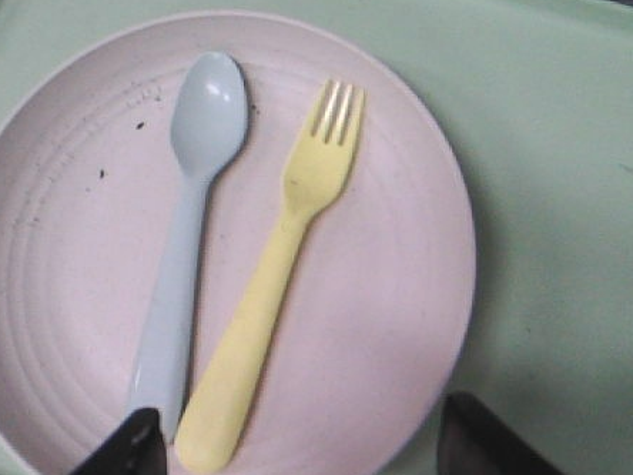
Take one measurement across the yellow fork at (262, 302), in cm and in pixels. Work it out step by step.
Physical span ≈ 16.0 cm
Endpoints: (192, 471), (352, 86)
Span in pixels = √((352 − 192)² + (471 − 86)²) = 417 px
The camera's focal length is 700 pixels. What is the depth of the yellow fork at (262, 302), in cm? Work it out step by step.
Distance = focal length × physical span / span in pixels = 700 × 16.0 / 417 = 26.9 cm
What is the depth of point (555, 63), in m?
0.29
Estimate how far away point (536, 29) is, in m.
0.30
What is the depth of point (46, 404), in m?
0.26
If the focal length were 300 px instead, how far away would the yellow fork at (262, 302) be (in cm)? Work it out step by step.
Distance = focal length × physical span / span in pixels = 300 × 16.0 / 417 = 11.5 cm
